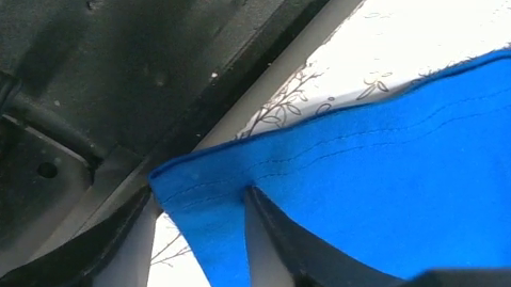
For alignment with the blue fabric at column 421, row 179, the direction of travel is right.
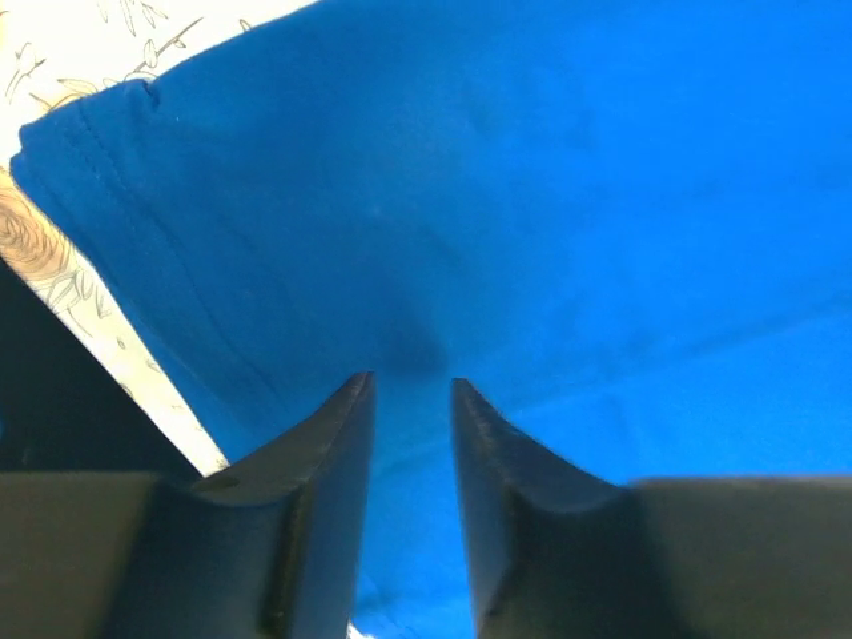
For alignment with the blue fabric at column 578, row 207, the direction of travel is right.
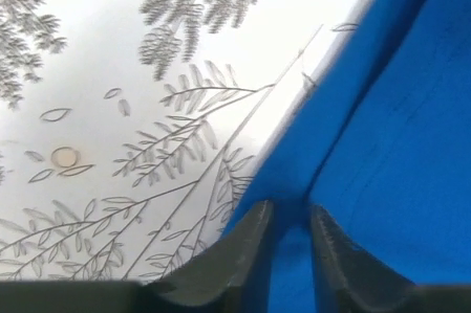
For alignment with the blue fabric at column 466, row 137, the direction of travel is right.
